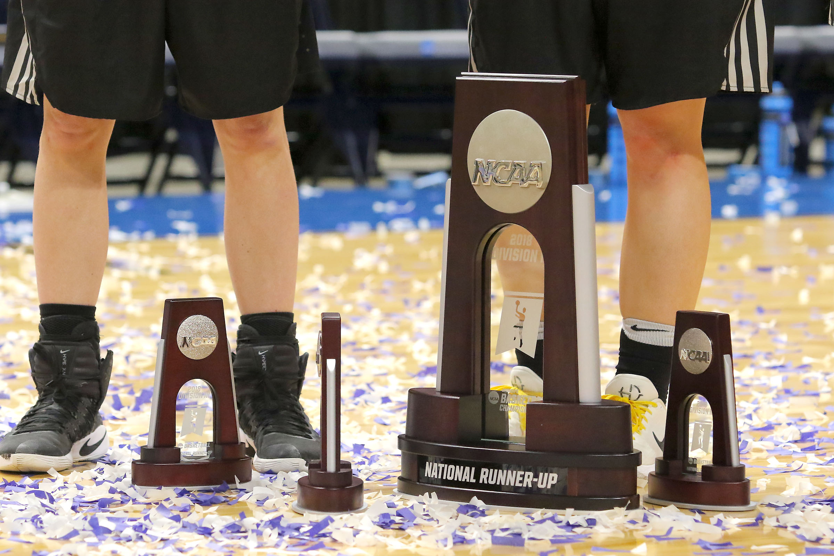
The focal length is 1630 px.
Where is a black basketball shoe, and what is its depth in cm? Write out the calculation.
Pixel: (274, 402)
Endpoints: (252, 327), (287, 470)
Size in the image = √((287 − 252)² + (470 − 327)²) = 147 px
True size ≈ 21.8 cm
Depth = focal length × true size / size in the image = 1630 × 21.8 / 147 = 241.7 cm
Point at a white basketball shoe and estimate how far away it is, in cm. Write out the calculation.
Pixel: (641, 417)
Endpoints: (630, 374), (654, 469)
Size in the image = √((654 − 630)² + (469 − 374)²) = 98 px
True size ≈ 14.0 cm
Depth = focal length × true size / size in the image = 1630 × 14.0 / 98 = 232.9 cm
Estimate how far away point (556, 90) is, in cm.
207.6
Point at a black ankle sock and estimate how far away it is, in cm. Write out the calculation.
Pixel: (646, 362)
Endpoints: (620, 341), (668, 380)
Size in the image = √((668 − 620)² + (380 − 341)²) = 62 px
True size ≈ 9.1 cm
Depth = focal length × true size / size in the image = 1630 × 9.1 / 62 = 239.2 cm
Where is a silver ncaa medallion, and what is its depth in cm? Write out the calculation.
Pixel: (509, 161)
Endpoints: (506, 110), (513, 212)
Size in the image = √((513 − 506)² + (212 − 110)²) = 102 px
True size ≈ 13.3 cm
Depth = focal length × true size / size in the image = 1630 × 13.3 / 102 = 212.5 cm
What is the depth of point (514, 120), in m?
2.10
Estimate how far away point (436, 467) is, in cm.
213.9
